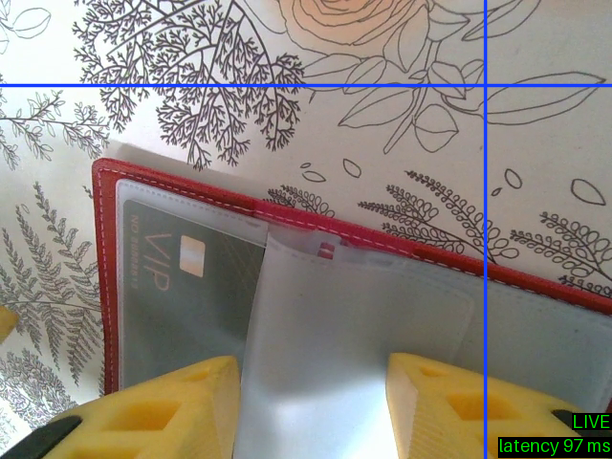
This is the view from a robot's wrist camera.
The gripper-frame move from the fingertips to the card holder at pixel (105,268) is 72 millimeters to the left, 5 millimeters up and 42 millimeters forward.
